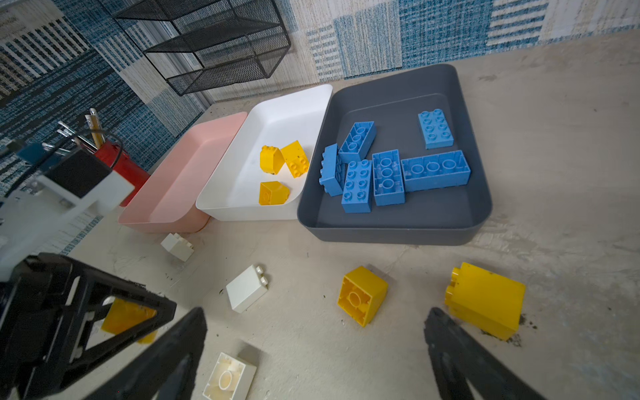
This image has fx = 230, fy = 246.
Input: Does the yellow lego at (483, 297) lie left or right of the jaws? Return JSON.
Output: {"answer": "right"}
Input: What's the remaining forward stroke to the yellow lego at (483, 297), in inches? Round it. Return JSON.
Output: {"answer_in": 2}
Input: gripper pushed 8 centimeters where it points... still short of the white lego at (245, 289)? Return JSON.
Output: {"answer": true}
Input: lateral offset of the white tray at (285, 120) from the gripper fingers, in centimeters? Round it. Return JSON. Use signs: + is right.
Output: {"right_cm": -6}
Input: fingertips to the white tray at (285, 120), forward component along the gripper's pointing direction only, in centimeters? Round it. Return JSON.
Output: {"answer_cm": 44}
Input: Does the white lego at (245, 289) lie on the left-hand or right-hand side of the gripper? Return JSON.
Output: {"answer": "left"}
